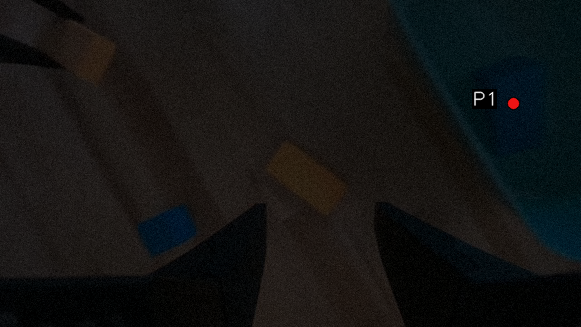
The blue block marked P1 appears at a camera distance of 19.5 centimetres.
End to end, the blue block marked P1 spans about 6.6 centimetres.
